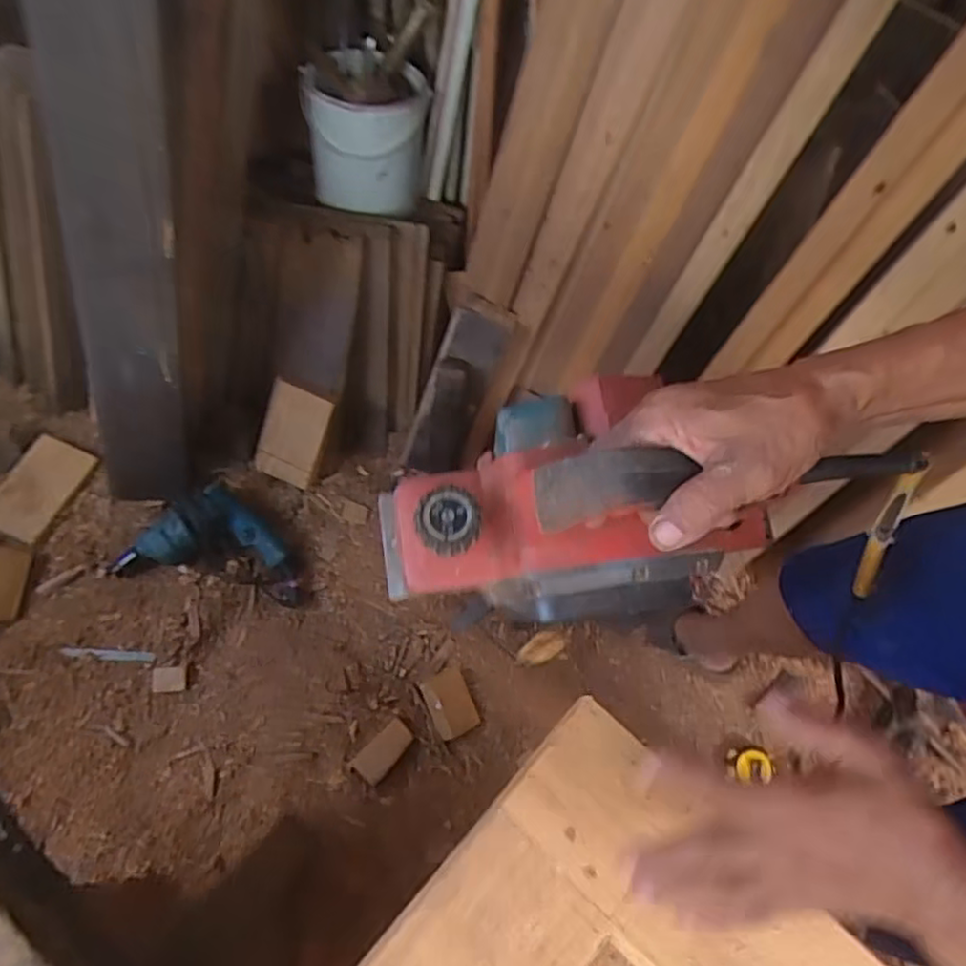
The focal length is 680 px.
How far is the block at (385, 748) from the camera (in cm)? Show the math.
Edges: (406, 725), (359, 777)
True size ~ 11.0 cm
Apparent size = sqrt((406 - 359)**2 + (777 - 725)**2) = 70 px
Depth = focal length * true size / apparent size = 680 * 11.0 / 70 = 106.9 cm
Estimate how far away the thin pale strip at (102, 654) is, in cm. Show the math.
Edges: (59, 651), (156, 659)
True size ~ 15.3 cm
Apparent size = sqrt((156 - 59)**2 + (659 - 651)**2) = 97 px
Depth = focal length * true size / apparent size = 680 * 15.3 / 97 = 107.3 cm
